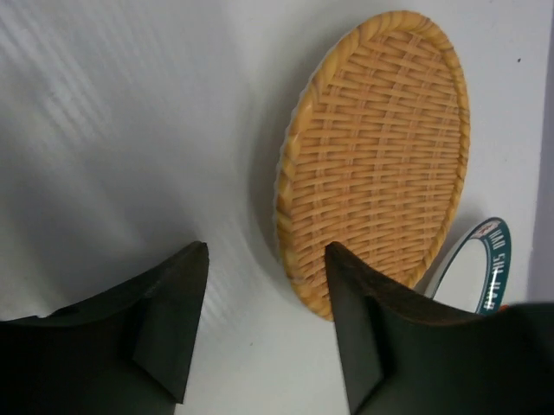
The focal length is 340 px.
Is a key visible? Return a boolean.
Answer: false
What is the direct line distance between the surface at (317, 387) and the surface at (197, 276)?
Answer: 14.8 cm
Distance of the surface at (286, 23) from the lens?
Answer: 14.8 cm
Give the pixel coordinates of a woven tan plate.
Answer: (376, 156)
